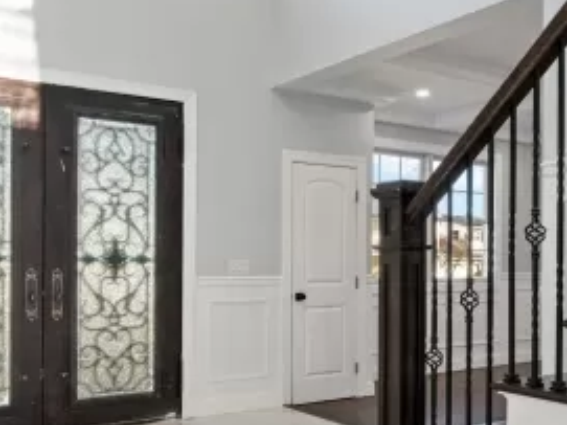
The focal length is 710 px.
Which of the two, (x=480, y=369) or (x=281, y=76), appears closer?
(x=281, y=76)

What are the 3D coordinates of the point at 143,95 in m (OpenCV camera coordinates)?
(-0.96, -0.80, 5.06)

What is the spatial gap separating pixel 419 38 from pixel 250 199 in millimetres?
1825

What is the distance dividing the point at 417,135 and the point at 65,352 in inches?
180

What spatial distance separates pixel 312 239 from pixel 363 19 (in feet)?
5.96

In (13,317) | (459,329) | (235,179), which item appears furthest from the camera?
(459,329)

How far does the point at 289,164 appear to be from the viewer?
564cm

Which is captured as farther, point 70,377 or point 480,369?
point 480,369

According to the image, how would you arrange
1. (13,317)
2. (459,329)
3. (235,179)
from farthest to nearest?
(459,329), (235,179), (13,317)

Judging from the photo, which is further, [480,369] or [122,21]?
[480,369]

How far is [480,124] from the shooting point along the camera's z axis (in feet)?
6.90

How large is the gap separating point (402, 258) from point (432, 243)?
0.45 feet

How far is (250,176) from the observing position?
5455mm

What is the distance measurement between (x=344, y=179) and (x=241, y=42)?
136 cm

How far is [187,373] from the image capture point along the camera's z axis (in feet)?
16.7

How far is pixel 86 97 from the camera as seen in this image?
15.9ft

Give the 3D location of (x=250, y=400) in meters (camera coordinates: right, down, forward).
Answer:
(-0.25, 1.44, 5.34)

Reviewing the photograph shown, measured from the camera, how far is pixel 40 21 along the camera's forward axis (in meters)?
4.72

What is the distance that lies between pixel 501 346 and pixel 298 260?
111 inches

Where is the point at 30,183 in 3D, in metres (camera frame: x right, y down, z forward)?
(-1.60, -0.17, 4.62)

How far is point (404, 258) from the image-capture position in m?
2.30

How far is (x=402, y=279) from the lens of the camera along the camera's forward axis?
2282mm

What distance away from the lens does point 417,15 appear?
4236 mm
